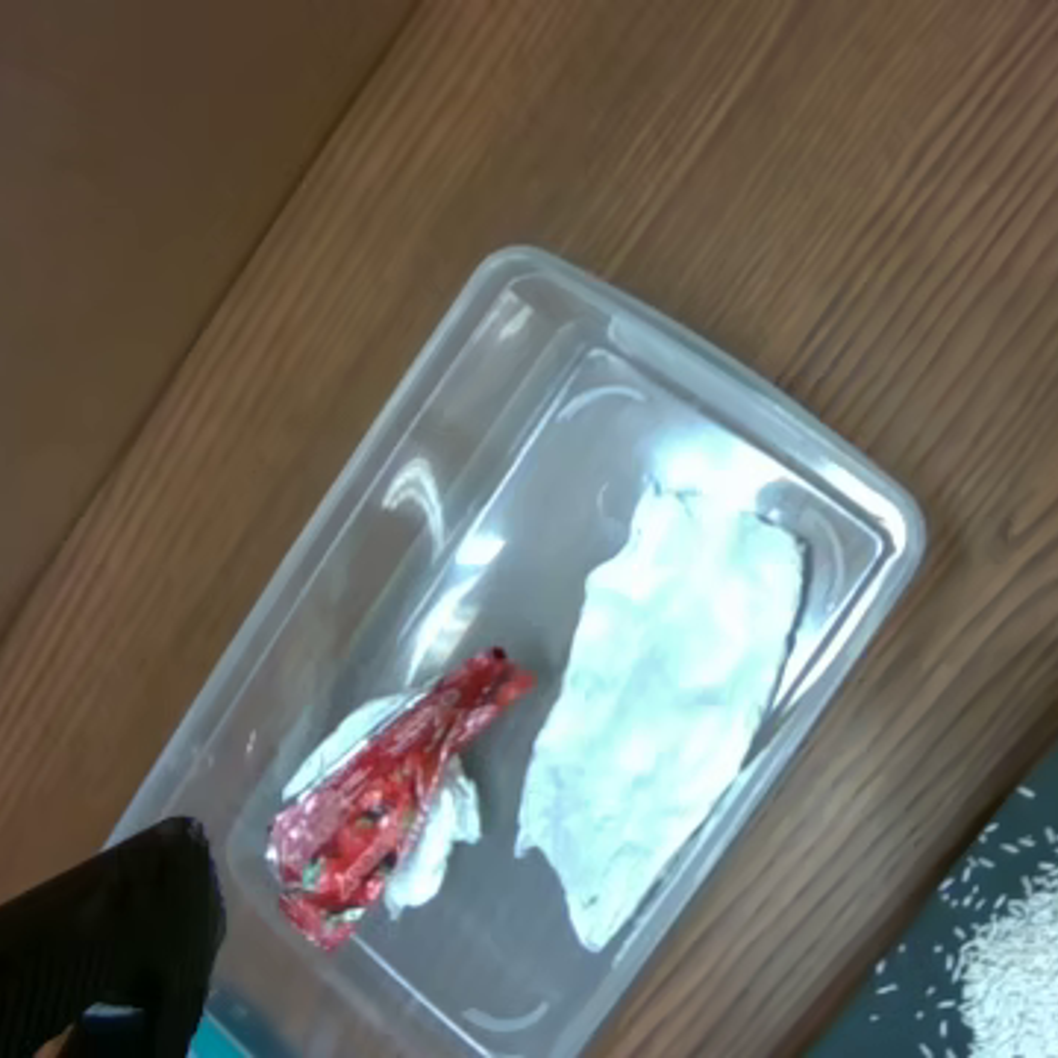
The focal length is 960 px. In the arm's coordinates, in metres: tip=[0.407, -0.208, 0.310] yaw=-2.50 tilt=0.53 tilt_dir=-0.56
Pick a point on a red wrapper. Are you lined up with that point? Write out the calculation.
Red wrapper: at (342, 836)
Spot straight below the gripper: (828, 659)
Offset right in the picture ≈ -0.200 m
Offset up in the picture ≈ -0.075 m
Picture right, in the arm's axes = (cos(yaw), sin(yaw)) = (cos(-2.50), sin(-2.50)) = (-0.801, -0.598)
Picture up, in the arm's axes = (-sin(yaw), cos(yaw)) = (0.598, -0.801)
Move = offset right × picture right + offset up × picture up = -0.200 × (-0.801, -0.598) + (-0.075) × (0.598, -0.801) = (0.115, 0.180) m
Goal = tip + move = (0.407, -0.208) + (0.115, 0.180) = (0.522, -0.028) m
Length of the move = √(0.115² + 0.180²) = 0.214 m
Lined up (within 0.02 m)? 0.214 ≥ 0.02, so no
